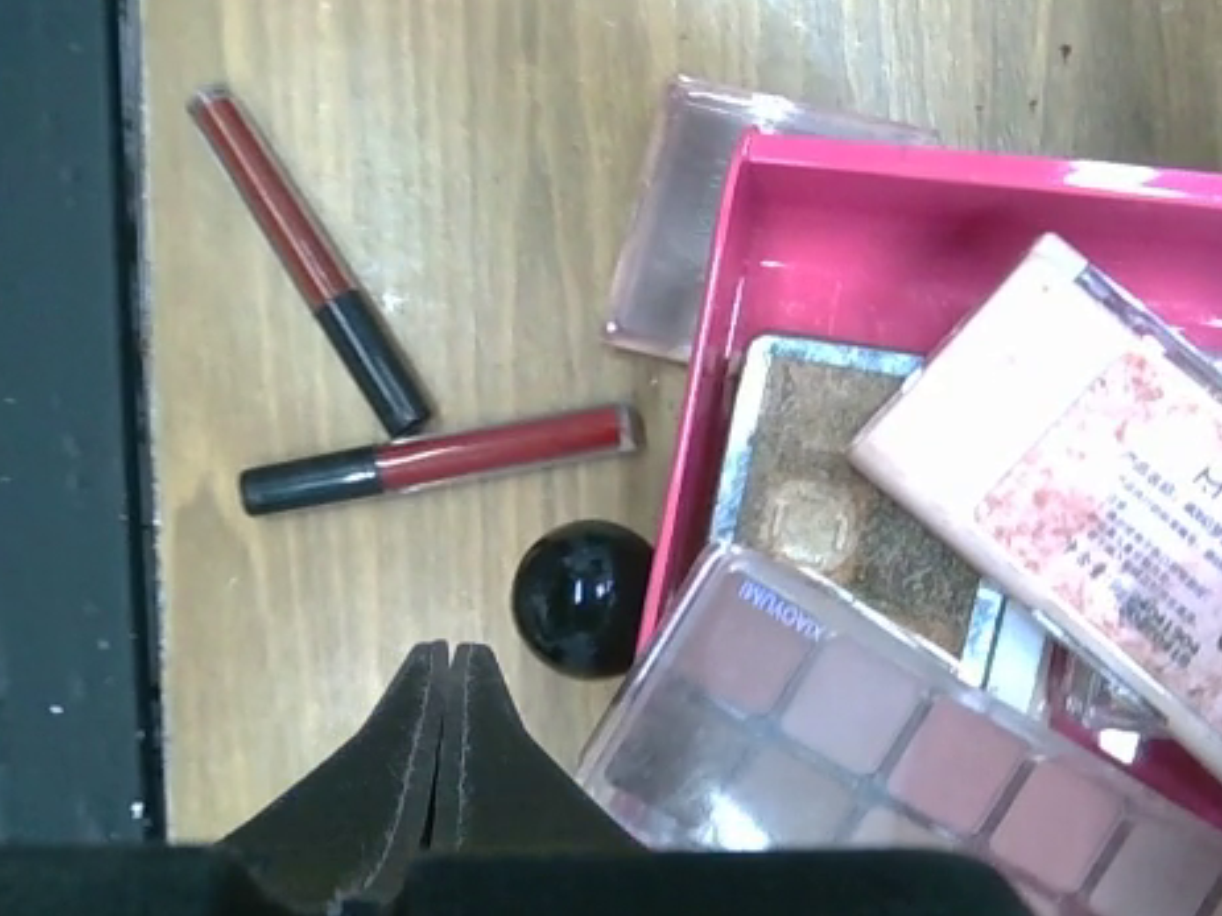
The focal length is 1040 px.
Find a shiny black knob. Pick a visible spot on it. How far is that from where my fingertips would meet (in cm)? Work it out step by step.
Where the fingertips would meet: at (453, 668), depth ≈ 14.9 cm
Shiny black knob: at (579, 584), depth ≈ 19.0 cm
Ahead = object depth - fingertip depth = 19.0 - 14.9 = 4.1 cm
Right of the fingertips ≈ 2.1 cm
Down from the fingertips ≈ -1.0 cm
Straight-line distance = sqrt(ahead^2 + right^2 + down^2) = sqrt(4.1^2 + 2.1^2 + (-1.0)^2) = 4.7 cm
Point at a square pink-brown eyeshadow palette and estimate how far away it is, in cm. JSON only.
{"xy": [779, 721], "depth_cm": 16.8}
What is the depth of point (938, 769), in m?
0.173
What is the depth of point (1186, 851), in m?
0.169
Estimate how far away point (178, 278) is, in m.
0.285
